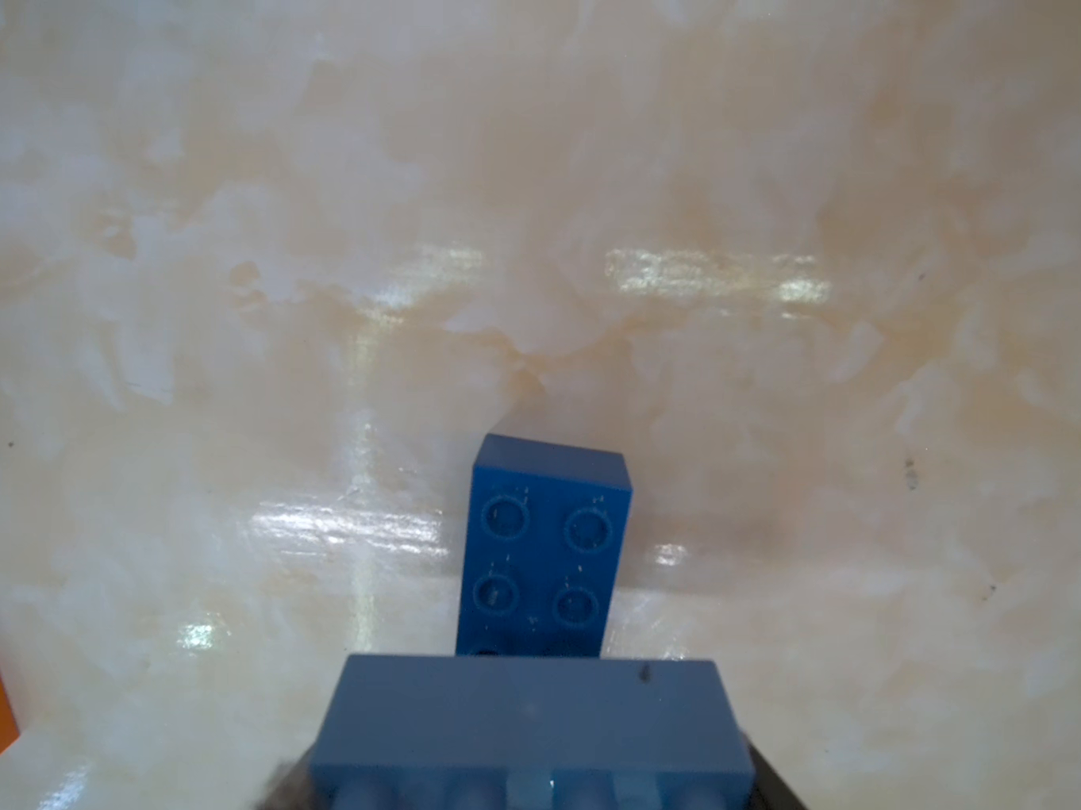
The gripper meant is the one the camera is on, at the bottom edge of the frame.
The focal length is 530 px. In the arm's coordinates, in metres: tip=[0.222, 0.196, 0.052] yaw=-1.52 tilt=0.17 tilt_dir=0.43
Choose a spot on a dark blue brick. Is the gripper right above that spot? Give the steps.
Dark blue brick: pixel (569, 771)
Going straight down, the gripper lands at: (525, 765)
Gap right in the image ≈ 0.007 m
Gap up in the image ≈ 0.019 m
Image right, in the arm's axes = (cos(yaw), sin(yaw)) = (cos(-1.52), sin(-1.52)) = (0.051, -0.999)
Image up, in the arm's axes = (-sin(yaw), cos(yaw)) = (0.999, 0.051)
Move = gap right × image right + gap up × image up = 0.007 × (0.051, -0.999) + 0.019 × (0.999, 0.051) = (0.019, -0.006) m
Target = tip + move = (0.222, 0.196) + (0.019, -0.006) = (0.241, 0.190) m
Length of the move = √(0.019² + (-0.006)²) = 0.01992 m
Lined up (within 0.02 m)? 0.01992 < 0.02, so yes
